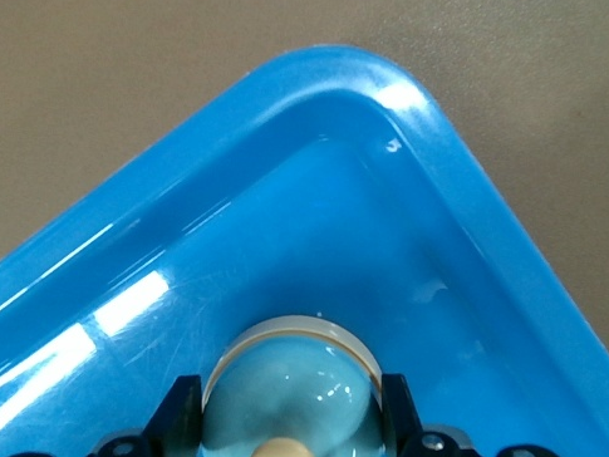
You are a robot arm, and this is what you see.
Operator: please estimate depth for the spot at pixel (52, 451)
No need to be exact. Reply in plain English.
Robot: I'd estimate 183 mm.
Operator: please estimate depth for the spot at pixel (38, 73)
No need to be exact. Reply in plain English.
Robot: I'd estimate 173 mm.
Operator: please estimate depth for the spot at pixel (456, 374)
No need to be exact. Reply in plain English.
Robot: I'd estimate 170 mm.
